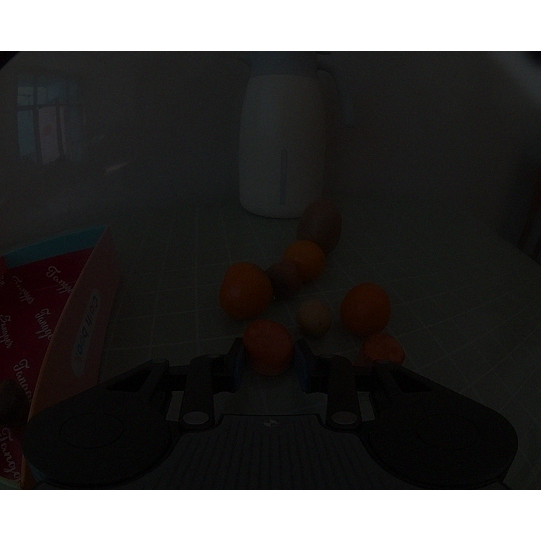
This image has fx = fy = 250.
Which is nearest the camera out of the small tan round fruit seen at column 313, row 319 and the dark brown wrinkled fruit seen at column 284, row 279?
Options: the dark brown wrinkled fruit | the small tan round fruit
the small tan round fruit
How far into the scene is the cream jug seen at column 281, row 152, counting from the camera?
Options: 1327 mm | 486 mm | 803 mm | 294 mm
294 mm
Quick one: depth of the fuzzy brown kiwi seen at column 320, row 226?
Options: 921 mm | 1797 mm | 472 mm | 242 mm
242 mm
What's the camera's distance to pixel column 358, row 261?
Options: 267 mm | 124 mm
267 mm
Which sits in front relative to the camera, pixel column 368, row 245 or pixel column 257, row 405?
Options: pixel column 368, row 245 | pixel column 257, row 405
pixel column 257, row 405
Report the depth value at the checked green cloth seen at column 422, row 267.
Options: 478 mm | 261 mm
261 mm
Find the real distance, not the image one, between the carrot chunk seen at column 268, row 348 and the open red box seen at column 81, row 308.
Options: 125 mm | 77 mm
125 mm
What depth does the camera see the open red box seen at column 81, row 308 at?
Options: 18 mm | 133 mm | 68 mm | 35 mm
133 mm
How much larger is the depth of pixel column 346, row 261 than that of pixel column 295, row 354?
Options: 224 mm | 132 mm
132 mm
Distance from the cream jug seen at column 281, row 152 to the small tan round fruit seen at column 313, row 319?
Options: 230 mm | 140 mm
230 mm
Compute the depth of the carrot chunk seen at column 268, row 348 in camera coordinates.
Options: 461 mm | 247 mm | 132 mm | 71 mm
132 mm
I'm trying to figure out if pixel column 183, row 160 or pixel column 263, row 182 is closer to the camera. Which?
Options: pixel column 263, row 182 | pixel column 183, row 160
pixel column 263, row 182
